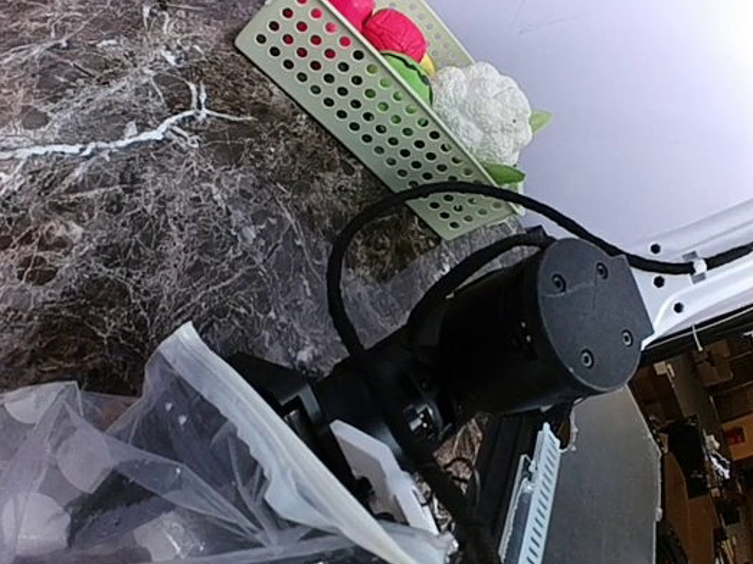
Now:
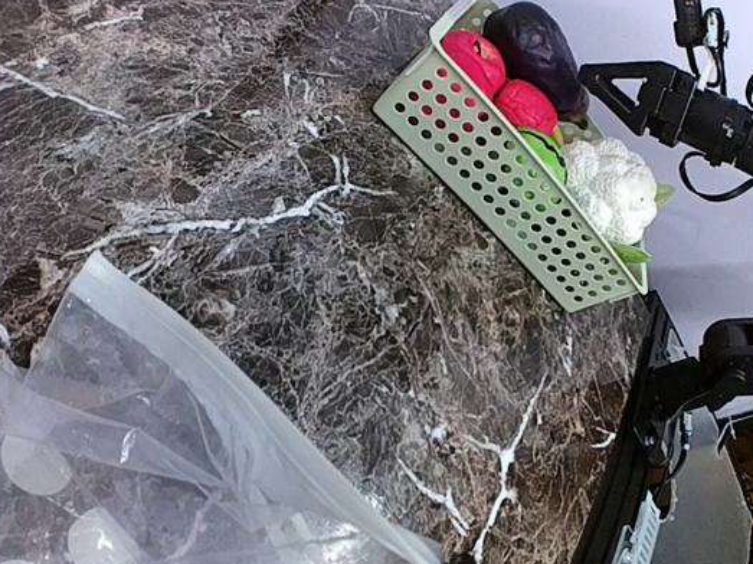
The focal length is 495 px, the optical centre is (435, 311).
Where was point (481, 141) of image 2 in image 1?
[344, 67]
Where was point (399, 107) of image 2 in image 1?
[260, 38]
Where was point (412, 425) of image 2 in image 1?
[274, 347]
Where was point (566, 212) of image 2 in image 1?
[434, 134]
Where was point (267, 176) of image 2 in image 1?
[119, 102]
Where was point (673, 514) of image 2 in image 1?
[574, 444]
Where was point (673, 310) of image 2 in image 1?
hidden
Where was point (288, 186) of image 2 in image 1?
[141, 111]
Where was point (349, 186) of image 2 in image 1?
[205, 111]
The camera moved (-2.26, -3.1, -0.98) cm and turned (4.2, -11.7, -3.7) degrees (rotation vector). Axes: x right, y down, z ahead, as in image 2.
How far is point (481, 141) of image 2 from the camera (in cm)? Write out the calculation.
Match in image 1: (344, 67)
Lens distortion: too large to triangulate
Estimated depth ≈ 35.6 cm
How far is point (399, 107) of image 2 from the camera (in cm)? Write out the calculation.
Match in image 1: (260, 38)
Lens distortion: too large to triangulate
Estimated depth ≈ 35.3 cm
